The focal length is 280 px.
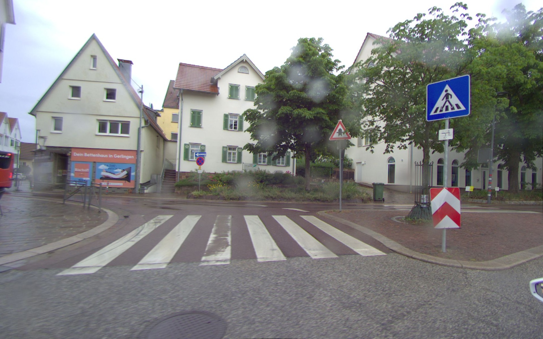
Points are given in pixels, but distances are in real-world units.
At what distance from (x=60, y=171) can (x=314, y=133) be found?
2163cm

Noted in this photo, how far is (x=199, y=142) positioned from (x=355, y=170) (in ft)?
55.7

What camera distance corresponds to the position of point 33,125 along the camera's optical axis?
20.8 m

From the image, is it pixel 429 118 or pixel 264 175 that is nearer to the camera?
pixel 429 118

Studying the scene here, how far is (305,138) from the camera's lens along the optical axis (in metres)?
17.3

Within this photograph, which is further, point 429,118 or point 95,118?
point 95,118

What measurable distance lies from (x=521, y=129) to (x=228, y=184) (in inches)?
747

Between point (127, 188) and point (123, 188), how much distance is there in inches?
29.8

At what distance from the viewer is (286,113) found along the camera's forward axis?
1659 cm

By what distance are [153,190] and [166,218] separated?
17917 millimetres

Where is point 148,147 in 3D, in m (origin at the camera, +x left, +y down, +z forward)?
(11.01, -2.02, 24.55)

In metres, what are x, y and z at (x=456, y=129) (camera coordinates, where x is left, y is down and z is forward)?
(-5.47, -1.21, 8.34)

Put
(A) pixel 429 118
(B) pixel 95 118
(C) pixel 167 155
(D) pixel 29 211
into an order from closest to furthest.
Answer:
(A) pixel 429 118 → (D) pixel 29 211 → (B) pixel 95 118 → (C) pixel 167 155

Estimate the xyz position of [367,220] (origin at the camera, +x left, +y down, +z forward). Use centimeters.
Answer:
(-290, 145, 859)

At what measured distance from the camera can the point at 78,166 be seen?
2138 cm

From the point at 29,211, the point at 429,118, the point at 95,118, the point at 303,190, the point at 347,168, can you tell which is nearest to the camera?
the point at 429,118

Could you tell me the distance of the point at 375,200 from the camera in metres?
16.5

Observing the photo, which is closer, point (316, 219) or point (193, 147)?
point (316, 219)

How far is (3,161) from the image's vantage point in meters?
21.0

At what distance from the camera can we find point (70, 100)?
834 inches

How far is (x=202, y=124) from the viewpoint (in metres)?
23.1

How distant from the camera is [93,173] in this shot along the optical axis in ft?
70.1

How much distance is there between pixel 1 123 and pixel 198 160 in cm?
7843
